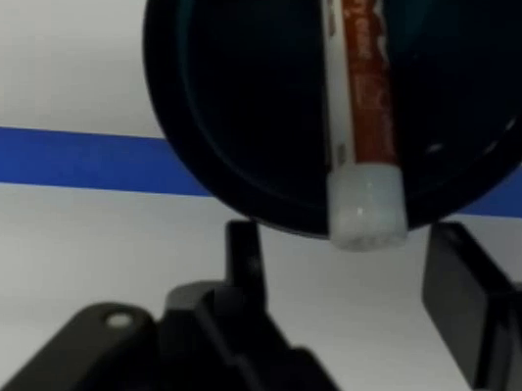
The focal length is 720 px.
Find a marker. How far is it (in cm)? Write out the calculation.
Position in the image: (366, 176)
Edges: (325, 82), (389, 79)
Size in the image = √((389 - 325)² + (82 - 79)²) = 64 px
Actual size ≈ 1.6 cm
Depth = focal length · actual size / size in the image = 720 · 1.6 / 64 = 18.0 cm
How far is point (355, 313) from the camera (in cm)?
31.4
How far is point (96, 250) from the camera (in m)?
0.29
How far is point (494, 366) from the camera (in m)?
0.13
